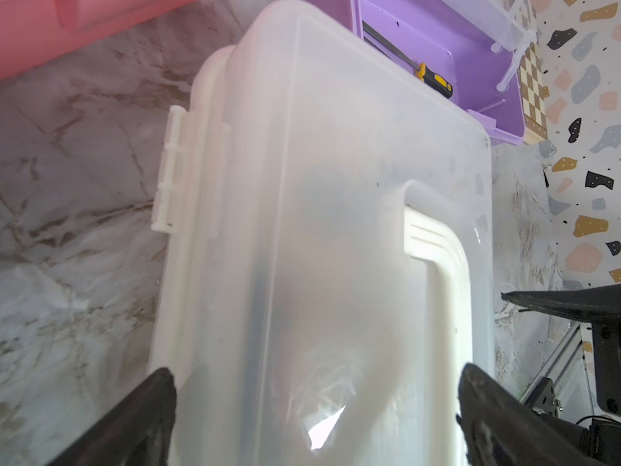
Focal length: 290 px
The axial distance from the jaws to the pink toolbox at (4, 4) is 0.05 metres.
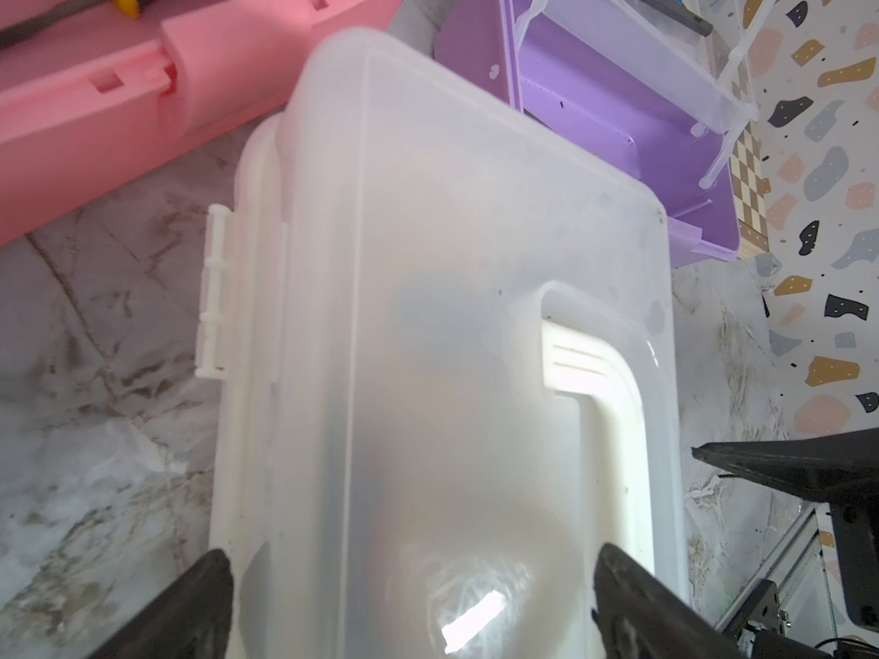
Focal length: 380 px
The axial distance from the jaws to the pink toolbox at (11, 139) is 0.04 metres.
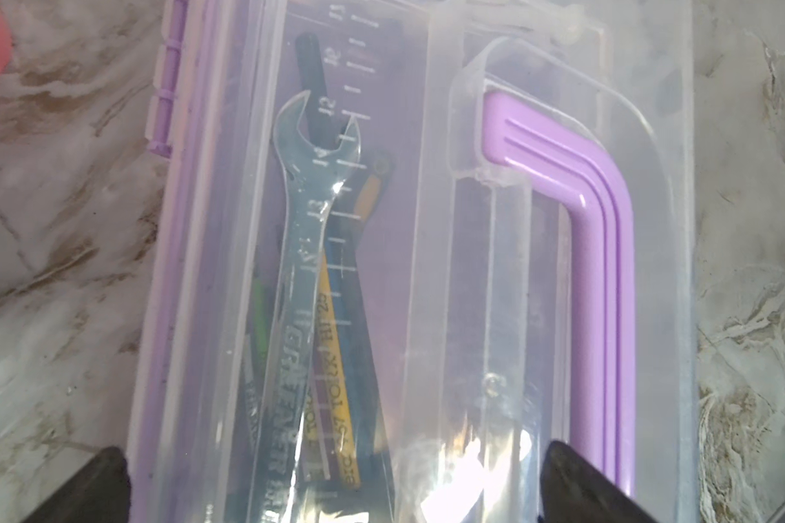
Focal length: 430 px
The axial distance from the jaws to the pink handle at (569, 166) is 0.04 metres.
